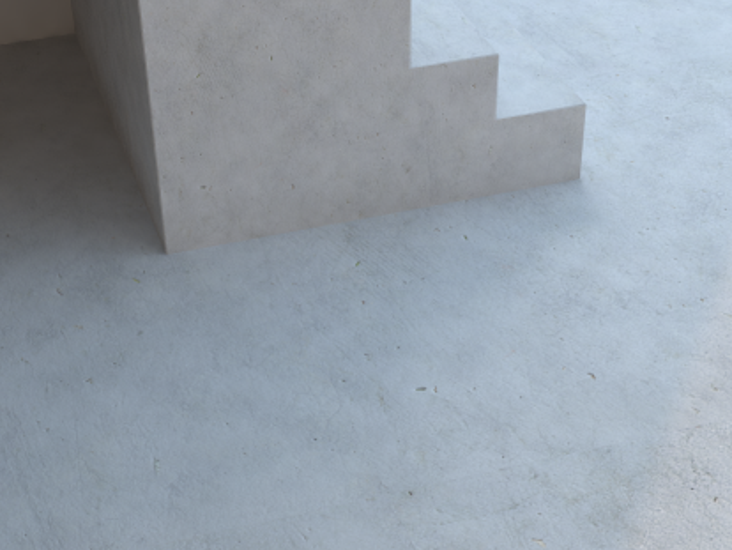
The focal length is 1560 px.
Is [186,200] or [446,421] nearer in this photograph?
[446,421]

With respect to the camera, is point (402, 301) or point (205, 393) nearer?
point (205, 393)

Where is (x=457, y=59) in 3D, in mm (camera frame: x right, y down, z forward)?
(185, -436, 3265)

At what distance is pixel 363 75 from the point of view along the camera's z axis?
3207mm

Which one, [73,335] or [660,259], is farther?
[660,259]

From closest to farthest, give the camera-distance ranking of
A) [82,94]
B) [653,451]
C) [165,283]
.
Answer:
[653,451] → [165,283] → [82,94]

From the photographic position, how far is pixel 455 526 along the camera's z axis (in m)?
2.57

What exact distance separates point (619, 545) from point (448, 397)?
1.57 ft

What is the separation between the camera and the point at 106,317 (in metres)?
3.09

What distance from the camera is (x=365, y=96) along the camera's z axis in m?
3.23

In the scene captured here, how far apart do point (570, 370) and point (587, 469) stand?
0.29m

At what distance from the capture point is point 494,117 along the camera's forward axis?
3.36 metres

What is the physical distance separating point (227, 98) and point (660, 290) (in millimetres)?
941

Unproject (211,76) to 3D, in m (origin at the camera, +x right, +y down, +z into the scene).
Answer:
(-0.30, -0.38, 3.10)

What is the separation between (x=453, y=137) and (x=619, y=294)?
0.51 metres

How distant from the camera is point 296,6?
3.08 m

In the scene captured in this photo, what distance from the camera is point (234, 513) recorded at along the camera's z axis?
2.60 meters

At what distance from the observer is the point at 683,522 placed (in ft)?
8.44

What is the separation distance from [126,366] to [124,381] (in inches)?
1.7

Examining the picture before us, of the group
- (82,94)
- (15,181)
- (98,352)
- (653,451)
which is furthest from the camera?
(82,94)

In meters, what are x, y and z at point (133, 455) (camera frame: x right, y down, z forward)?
(-0.41, 0.32, 2.73)

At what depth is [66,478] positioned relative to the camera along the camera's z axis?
2.68m

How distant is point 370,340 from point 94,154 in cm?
98
